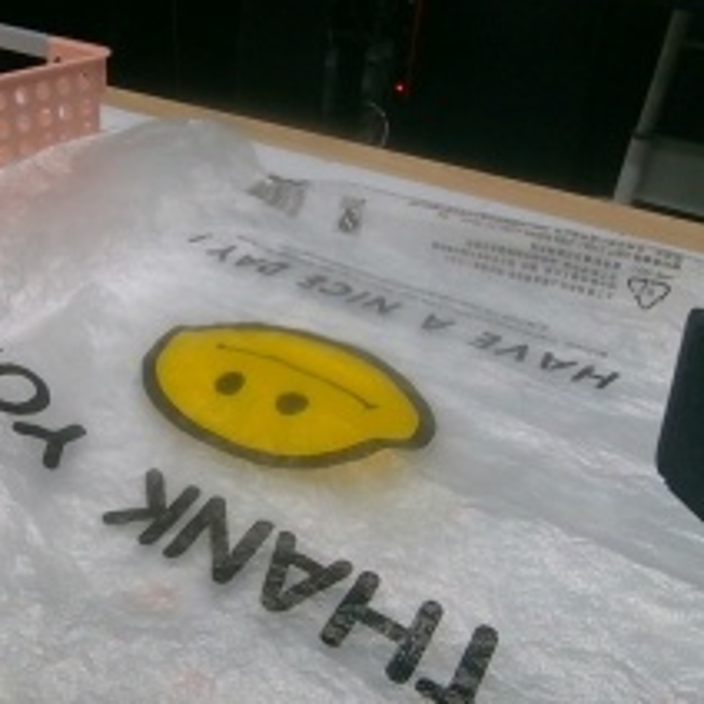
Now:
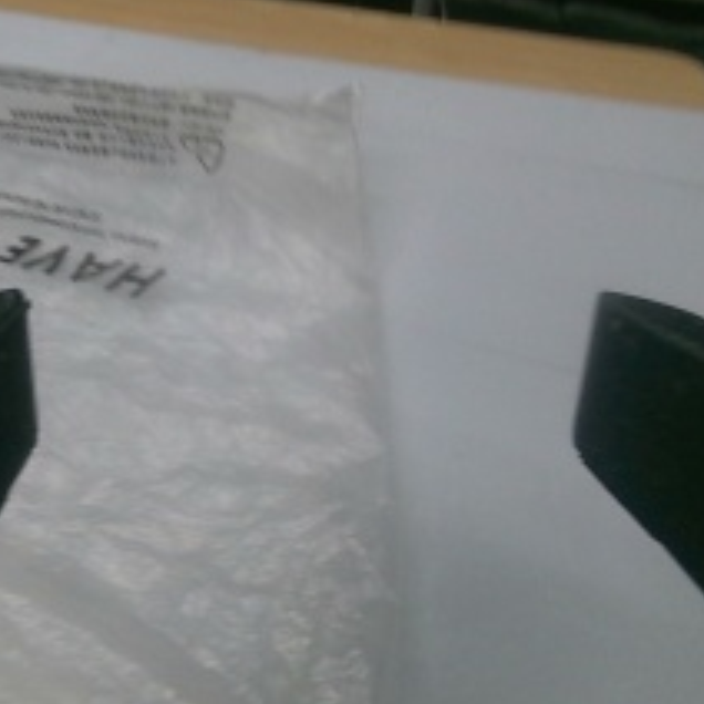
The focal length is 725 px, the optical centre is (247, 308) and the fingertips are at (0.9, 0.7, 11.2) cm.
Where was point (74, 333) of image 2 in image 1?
[555, 405]
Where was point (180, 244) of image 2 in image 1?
[626, 356]
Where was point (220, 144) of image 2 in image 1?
[667, 287]
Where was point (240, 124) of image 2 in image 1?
[688, 275]
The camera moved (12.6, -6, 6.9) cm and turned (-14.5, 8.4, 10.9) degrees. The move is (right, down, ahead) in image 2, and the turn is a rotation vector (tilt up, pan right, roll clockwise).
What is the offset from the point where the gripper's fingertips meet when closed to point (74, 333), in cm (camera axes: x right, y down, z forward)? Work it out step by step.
Same point in image 1: (555, 405)
Lens distortion: small
With the camera's turn undone = (555, 405) rotated by (14.5, -8.4, -10.9) degrees = (433, 173)
Disparity in x = 433 - 74 = 359 px
Pixels from centre = 433 - 247 = 186 px
Depth = (focal length * move right - pixels from centre * move ahead) / disparity = (725 * 12.6 - 186 * 6.9) / 359 = (9135 - 1283.4) / 359 = 7851.6 / 359 = 21.9 cm
Right of the camera = (x - centre x) * depth / focal length = (74 - 247) * 21.9 / 725 = -5.2 cm
Down from the camera = (y - centre y) * depth / focal length = (333 - 308) * 21.9 / 725 = 0.8 cm
From the fingertips = (right, down, depth) - fingertips = (-5.2, 0.8, 21.9) - (0.9, 0.7, 11.2) = (-6.1, 0.1, 10.7) cm
Between the fingers? no
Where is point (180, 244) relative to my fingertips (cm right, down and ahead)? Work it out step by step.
Same point in image 1: (626, 356)
Lens distortion: small
With the camera's turn undone = (626, 356) rotated by (14.5, -8.4, -10.9) degrees = (493, 114)
Disparity in x = 493 - 180 = 313 px
Pixels from centre = 493 - 247 = 246 px
Depth = (focal length * move right - pixels from centre * move ahead) / disparity = (725 * 12.6 - 246 * 6.9) / 313 = (9135 - 1697.4) / 313 = 7437.6 / 313 = 23.8 cm
Right of the camera = (x - centre x) * depth / focal length = (180 - 247) * 23.8 / 725 = -2.2 cm
Down from the camera = (y - centre y) * depth / focal length = (244 - 308) * 23.8 / 725 = -2.1 cm
From the fingertips = (right, down, depth) - fingertips = (-2.2, -2.1, 23.8) - (0.9, 0.7, 11.2) = (-3.1, -2.8, 12.6) cm
Between the fingers? no
